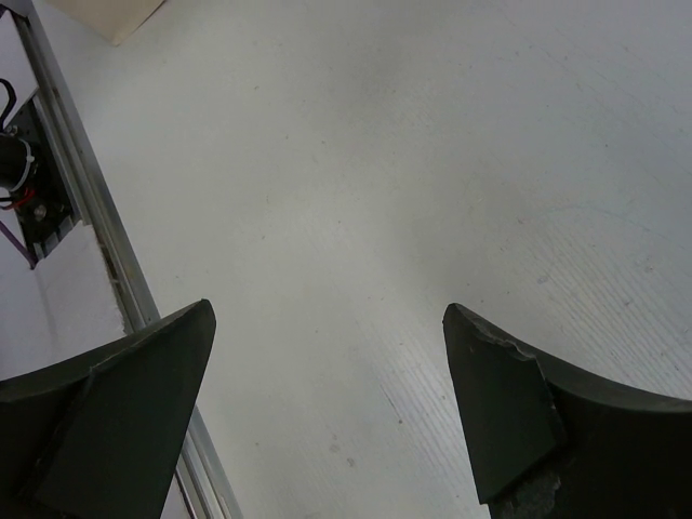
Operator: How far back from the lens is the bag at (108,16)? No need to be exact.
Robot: about 465 millimetres
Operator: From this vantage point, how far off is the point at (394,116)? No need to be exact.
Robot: about 326 millimetres
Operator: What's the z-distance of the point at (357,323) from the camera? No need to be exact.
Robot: about 312 millimetres
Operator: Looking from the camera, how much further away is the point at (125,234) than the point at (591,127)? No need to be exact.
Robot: about 178 millimetres
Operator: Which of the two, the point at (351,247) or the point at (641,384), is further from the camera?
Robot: the point at (351,247)
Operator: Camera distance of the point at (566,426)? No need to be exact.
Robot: about 69 millimetres
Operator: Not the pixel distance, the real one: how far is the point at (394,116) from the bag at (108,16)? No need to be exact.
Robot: about 369 millimetres
